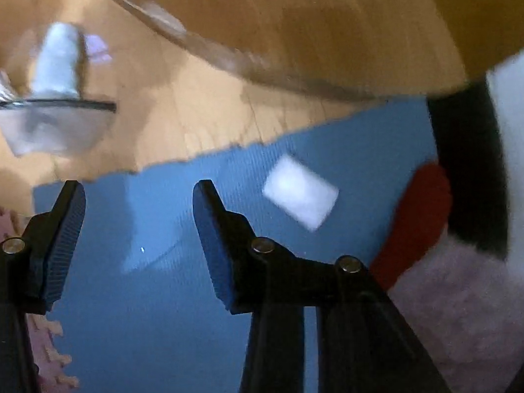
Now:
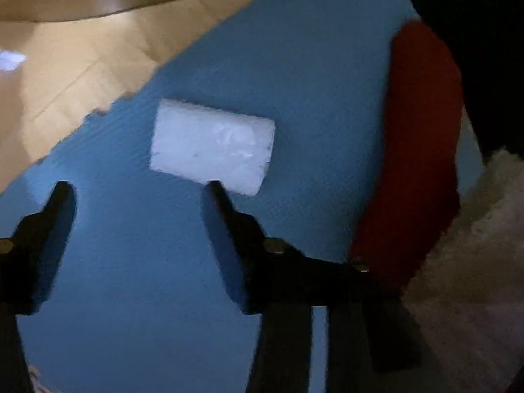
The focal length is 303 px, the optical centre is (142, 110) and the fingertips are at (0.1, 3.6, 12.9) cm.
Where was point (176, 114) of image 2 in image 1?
[289, 165]
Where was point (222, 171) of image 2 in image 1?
[302, 209]
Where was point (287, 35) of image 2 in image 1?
[361, 144]
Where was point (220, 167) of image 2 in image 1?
[302, 207]
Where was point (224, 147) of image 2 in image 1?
[308, 195]
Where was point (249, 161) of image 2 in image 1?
[318, 209]
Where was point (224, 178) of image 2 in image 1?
[302, 214]
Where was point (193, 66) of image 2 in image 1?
[305, 141]
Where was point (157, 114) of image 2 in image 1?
[277, 161]
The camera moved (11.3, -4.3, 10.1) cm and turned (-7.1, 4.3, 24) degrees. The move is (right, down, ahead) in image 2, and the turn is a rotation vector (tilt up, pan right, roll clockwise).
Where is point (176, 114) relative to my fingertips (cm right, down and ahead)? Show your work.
Match in image 1: (289, 165)
Lens distortion: too large to triangulate
Depth ≈ 19.3 cm
Right of the camera = (x - centre x) × depth / focal length = (176 - 142) × 19.3 / 303 = 2.2 cm
Down from the camera = (y - centre y) × depth / focal length = (114 - 110) × 19.3 / 303 = 0.3 cm
Offset = (right, down, depth) - fingertips = (2.2, 0.3, 19.3) - (0.1, 3.6, 12.9) = (2.1, -3.3, 6.4) cm
Is that point where the fingertips would close? no
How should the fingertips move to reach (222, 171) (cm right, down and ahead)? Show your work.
Match in image 1: (302, 209)
Lens distortion: noticeable, but triangulation still works here
Corrected for the turn = (302, 209) rotated by (7.1, -4.3, -24) degrees = (289, 103)
Parallax in y = 103 - 171 = -68 px
Pixels from centre = 103 - 110 = -7 px
Depth = (focal length × move down - pixels from centre × move ahead) / parallax = (303 × (-4.3) - (-7) × 10.1) / (-68) = (-1302.9 - (-70.7)) / (-68) = -1232.2 / (-68) = 18.1 cm
Right of the camera ≈ 5.0 cm
Down from the camera ≈ 3.8 cm
Offset = (right, down, depth) - fingertips = (5.0, 3.8, 18.1) - (0.1, 3.6, 12.9) = (4.9, 0.2, 5.2) cm
Is that point where the fingertips would close? no
